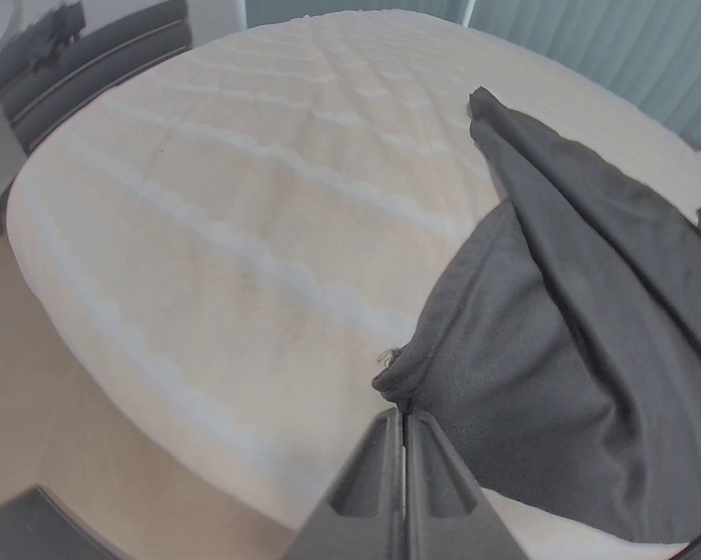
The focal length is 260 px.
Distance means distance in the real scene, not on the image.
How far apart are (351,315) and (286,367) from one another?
0.124 feet

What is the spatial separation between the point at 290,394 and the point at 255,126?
0.220 metres

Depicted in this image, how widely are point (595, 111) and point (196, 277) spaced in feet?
2.458

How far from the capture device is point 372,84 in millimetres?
266

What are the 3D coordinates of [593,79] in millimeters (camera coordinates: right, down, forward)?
(1198, -1077, 778)

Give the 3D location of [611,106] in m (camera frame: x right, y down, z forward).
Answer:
(0.738, -0.528, 0.440)

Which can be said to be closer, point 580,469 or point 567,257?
point 580,469

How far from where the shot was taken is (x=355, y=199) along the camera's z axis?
0.549ft

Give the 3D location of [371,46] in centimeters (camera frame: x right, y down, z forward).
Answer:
(1.7, -41.8, 37.6)

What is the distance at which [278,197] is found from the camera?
166 mm

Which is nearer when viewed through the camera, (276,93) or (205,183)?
(205,183)

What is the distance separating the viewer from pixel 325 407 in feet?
0.343

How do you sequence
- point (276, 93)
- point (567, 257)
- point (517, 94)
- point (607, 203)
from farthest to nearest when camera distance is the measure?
point (517, 94), point (276, 93), point (607, 203), point (567, 257)

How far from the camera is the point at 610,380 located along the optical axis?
3.67 inches

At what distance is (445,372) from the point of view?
0.103 meters

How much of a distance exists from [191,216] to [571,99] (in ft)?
2.298

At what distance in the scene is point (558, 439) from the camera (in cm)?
8.7

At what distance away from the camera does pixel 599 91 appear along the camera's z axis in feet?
1.733

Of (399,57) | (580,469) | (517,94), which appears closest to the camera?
(580,469)

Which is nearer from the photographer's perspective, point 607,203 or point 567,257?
point 567,257

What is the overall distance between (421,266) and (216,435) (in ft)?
0.424

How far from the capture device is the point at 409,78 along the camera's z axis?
0.927 ft

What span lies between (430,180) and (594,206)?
0.473ft
